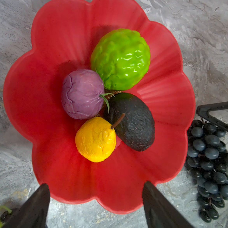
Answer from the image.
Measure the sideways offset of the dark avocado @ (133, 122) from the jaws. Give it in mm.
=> Right by 48 mm.
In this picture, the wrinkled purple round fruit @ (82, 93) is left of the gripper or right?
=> Left.
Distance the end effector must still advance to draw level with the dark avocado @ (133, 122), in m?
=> 0.079 m.
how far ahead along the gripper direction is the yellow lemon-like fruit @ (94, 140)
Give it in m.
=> 0.060 m.
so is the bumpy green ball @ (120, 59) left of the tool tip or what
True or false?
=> False.
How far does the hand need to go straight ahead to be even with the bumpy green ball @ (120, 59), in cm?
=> 9.6 cm.
